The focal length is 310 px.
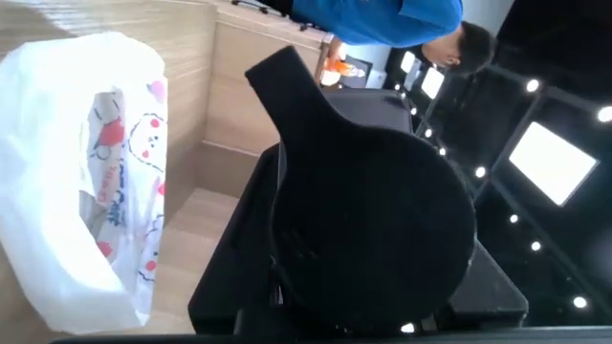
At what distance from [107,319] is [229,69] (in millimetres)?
569

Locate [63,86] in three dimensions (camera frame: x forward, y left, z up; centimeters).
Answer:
(25.2, 19.5, 6.8)

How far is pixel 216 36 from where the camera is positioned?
28.46 inches

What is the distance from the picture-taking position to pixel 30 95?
245 mm

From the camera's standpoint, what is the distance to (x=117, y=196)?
433 millimetres

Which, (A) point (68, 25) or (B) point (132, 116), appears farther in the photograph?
(B) point (132, 116)

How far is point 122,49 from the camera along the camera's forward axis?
0.946 ft

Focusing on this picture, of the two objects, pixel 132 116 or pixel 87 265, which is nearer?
pixel 87 265

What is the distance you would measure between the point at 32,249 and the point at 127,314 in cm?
16.8

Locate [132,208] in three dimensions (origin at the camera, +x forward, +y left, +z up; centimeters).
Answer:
(43.5, 23.9, -5.4)

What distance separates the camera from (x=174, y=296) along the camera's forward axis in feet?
1.894

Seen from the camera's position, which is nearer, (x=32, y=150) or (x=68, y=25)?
(x=32, y=150)

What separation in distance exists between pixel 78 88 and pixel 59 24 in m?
0.100

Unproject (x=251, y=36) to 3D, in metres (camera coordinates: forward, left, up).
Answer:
(0.722, 0.122, 0.309)

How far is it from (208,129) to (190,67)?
0.208 metres

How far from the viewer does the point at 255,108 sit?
792 millimetres

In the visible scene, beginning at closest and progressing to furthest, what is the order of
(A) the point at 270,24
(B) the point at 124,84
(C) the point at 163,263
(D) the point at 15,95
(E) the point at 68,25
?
(D) the point at 15,95
(E) the point at 68,25
(B) the point at 124,84
(C) the point at 163,263
(A) the point at 270,24

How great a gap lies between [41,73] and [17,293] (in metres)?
0.258

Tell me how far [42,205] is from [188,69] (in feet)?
1.435

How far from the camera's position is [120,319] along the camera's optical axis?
397mm

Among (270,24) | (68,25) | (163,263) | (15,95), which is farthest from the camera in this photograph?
(270,24)

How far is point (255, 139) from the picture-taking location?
2.698 ft

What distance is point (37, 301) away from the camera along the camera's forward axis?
330 millimetres
